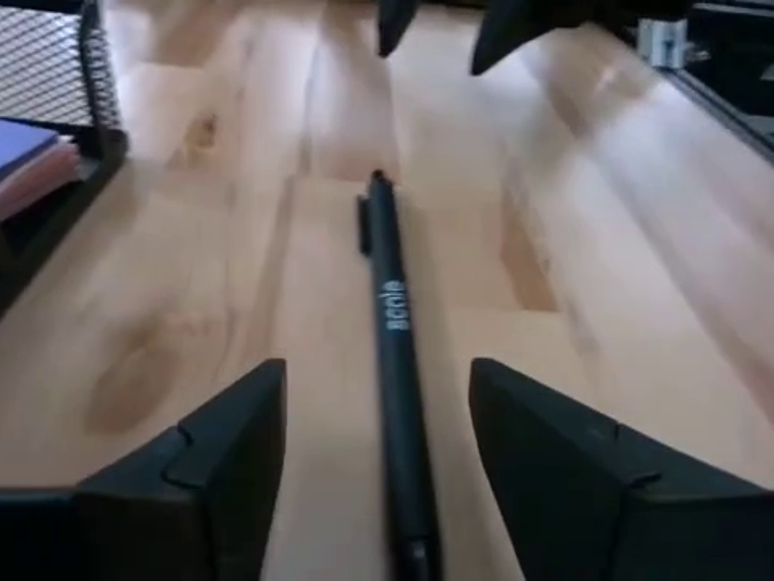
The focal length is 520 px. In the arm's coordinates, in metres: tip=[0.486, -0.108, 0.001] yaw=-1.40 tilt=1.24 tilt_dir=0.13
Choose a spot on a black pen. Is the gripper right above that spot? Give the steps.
Black pen: at (411, 525)
Going straight down, the gripper lands at: (379, 420)
Error right in the image ~ 0.005 m
Error up in the image ~ -0.024 m
Image right, in the arm's axes = (cos(yaw), sin(yaw)) = (cos(-1.40), sin(-1.40)) = (0.170, -0.985)
Image up, in the arm's axes = (-sin(yaw), cos(yaw)) = (0.985, 0.170)
Move = error right * image right + error up * image up = 0.005 * (0.170, -0.985) + (-0.024) * (0.985, 0.170) = (-0.023, -0.009) m
Target = tip + move = (0.486, -0.108) + (-0.023, -0.009) = (0.463, -0.117) m
Length of the move = sqrt((-0.023)**2 + (-0.009)**2) = 0.025 m
Lined up (within 0.02 m)? 0.025 >= 0.02, so no
